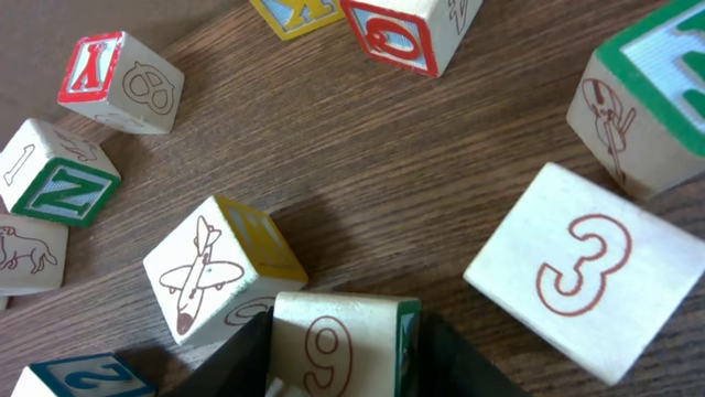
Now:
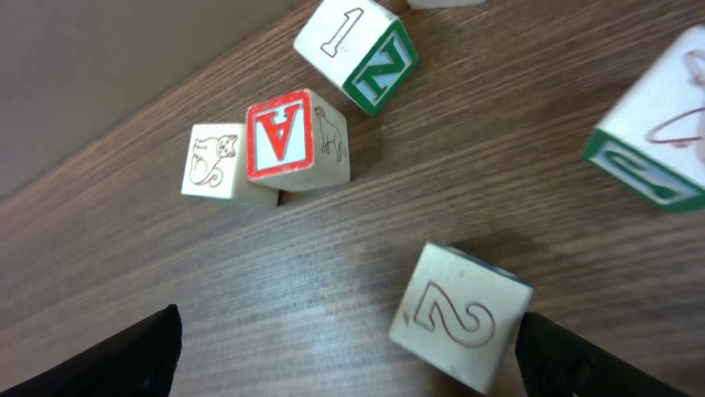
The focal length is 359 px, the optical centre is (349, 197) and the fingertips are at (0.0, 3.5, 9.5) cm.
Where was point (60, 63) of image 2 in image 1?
out of view
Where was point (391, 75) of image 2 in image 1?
[87, 194]
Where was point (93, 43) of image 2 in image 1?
out of view
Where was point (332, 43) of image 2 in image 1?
[11, 173]
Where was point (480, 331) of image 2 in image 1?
out of view
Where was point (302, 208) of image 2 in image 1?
[24, 311]
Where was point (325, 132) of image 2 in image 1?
[11, 249]
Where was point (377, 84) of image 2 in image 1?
[70, 203]
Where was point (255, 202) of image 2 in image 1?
out of view
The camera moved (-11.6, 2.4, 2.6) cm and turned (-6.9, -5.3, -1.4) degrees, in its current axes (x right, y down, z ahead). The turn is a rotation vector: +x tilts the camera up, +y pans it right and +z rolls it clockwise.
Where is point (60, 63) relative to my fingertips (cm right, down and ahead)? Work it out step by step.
In image 1: out of view, so can't triangulate
Estimated depth ≈ 17.6 cm
Right of the camera ≈ -14.4 cm
Down from the camera ≈ -6.7 cm
From the fingertips = (right, down, depth) - fingertips = (-14.4, -6.7, 17.6) - (0.0, 3.5, 9.5) = (-14.4, -10.2, 8.1) cm
Is that point where the fingertips would close? no
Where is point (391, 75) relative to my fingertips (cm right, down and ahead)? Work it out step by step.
In image 1: (87, 194)
Lens distortion: small
Corrected for the turn = (87, 194) rotated by (6.9, 5.3, 1.4) degrees = (133, 146)
Parallax in x = 133 - 391 = -258 px
Pixels from centre = 133 - 349 = -216 px
Depth = (focal length * move right - pixels from centre * move ahead) / parallax = (359 * (-11.6) - (-216) * 2.6) / (-258) = (-4164.4 - (-561.6)) / (-258) = -3602.8 / (-258) = 14.0 cm
Right of the camera = (x - centre x) * depth / focal length = (391 - 349) * 14.0 / 359 = 1.6 cm
Down from the camera = (y - centre y) * depth / focal length = (75 - 197) * 14.0 / 359 = -4.8 cm
From the fingertips = (right, down, depth) - fingertips = (1.6, -4.8, 14.0) - (0.0, 3.5, 9.5) = (1.6, -8.3, 4.5) cm
Is that point where the fingertips would close? no
